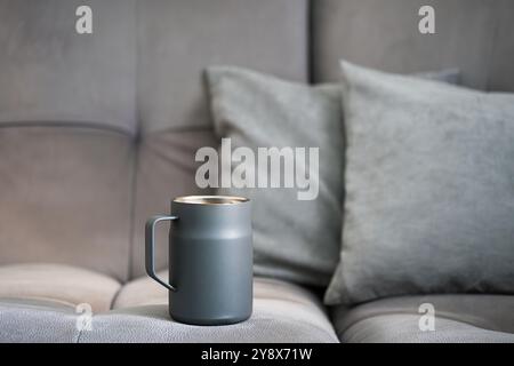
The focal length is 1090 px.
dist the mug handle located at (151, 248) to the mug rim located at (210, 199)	0.09 m.
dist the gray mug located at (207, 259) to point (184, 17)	0.68 m.
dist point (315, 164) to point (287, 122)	0.08 m.
